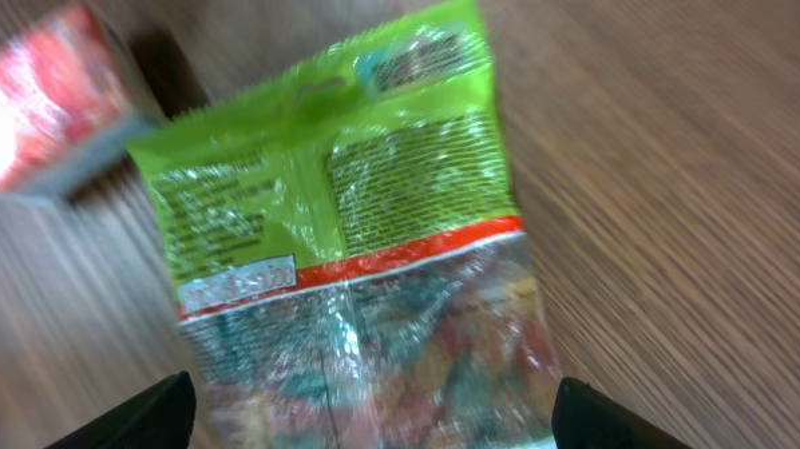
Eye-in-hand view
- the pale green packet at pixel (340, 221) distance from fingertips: 7.4 cm
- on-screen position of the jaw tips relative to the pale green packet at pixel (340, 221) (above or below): below
